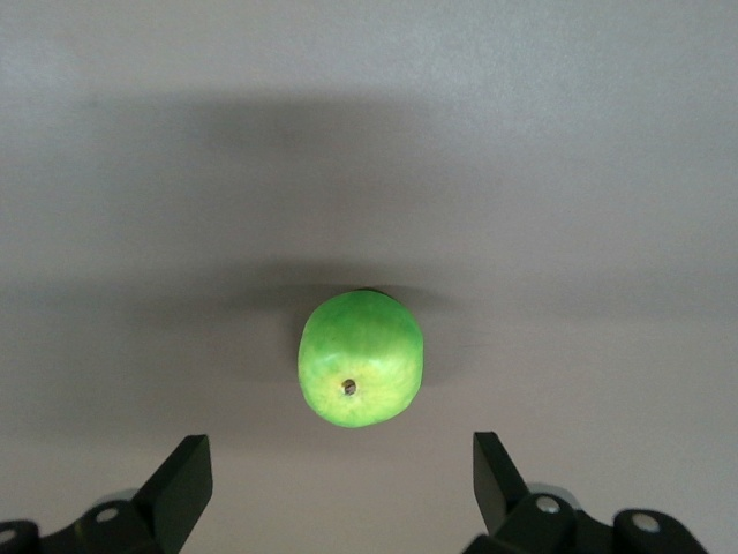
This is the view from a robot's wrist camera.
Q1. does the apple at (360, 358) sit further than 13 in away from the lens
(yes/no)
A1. no

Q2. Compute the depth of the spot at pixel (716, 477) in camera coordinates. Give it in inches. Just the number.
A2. 13.7

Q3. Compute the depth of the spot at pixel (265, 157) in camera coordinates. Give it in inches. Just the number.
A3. 10.6

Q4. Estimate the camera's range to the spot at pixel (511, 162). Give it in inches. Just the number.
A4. 10.4

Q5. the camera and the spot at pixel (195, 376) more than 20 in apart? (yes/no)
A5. no

